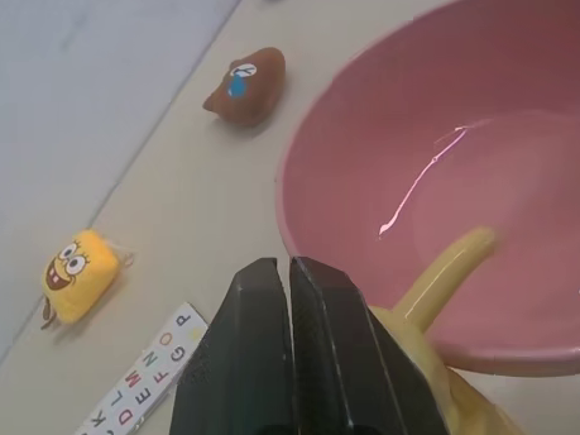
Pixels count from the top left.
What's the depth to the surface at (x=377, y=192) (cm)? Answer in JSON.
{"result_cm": 21.8}
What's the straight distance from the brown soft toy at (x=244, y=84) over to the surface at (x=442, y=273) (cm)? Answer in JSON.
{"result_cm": 43.6}
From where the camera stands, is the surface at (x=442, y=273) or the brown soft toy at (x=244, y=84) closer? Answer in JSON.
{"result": "surface at (x=442, y=273)"}
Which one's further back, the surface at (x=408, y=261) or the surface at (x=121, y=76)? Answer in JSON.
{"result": "surface at (x=121, y=76)"}
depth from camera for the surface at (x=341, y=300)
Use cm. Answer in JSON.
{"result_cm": 7.6}
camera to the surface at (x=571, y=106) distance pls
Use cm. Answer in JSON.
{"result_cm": 20.4}
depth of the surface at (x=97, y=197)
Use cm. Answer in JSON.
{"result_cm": 63.1}
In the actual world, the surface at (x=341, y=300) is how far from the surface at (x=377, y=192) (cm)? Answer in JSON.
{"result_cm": 14.6}
